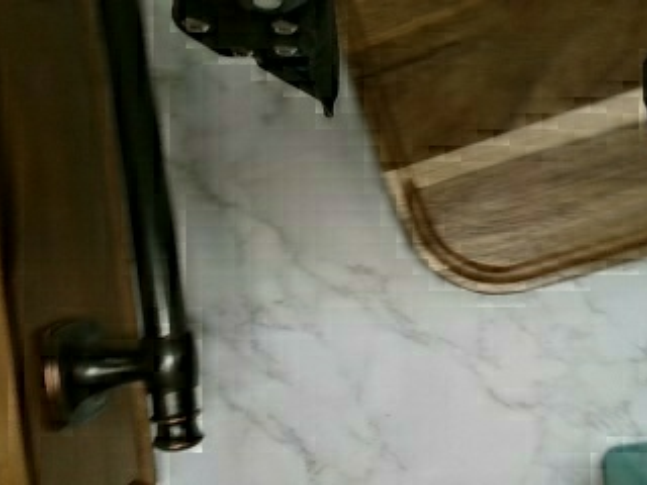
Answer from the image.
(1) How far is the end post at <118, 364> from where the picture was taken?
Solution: It's 312mm away.
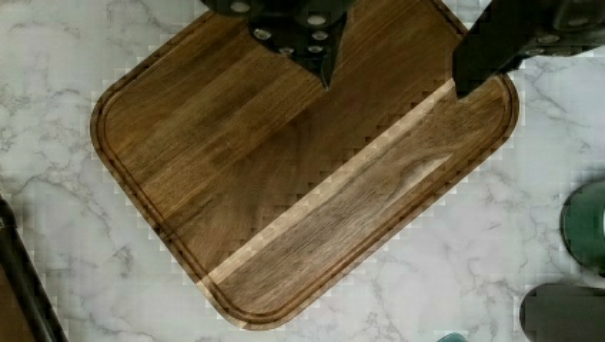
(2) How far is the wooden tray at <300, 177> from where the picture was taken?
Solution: It's 461mm away.
